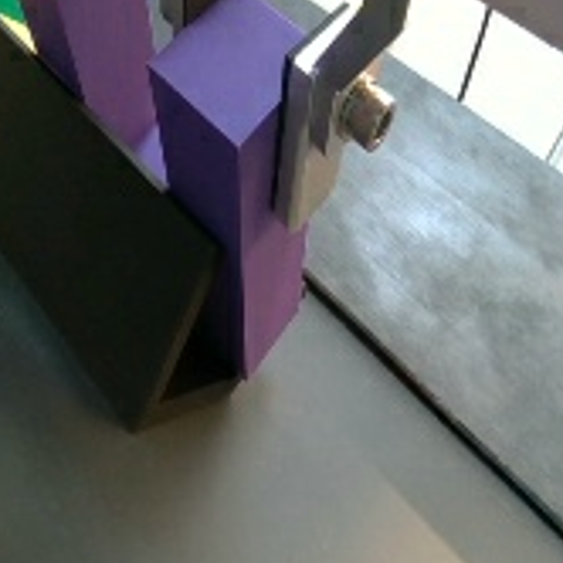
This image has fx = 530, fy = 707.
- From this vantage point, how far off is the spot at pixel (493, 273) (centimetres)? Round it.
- 39 cm
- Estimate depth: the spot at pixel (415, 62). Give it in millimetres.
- 570 mm
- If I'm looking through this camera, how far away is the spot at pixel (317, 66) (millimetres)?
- 109 mm
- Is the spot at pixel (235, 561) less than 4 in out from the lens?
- no
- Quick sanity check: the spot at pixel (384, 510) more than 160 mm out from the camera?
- yes
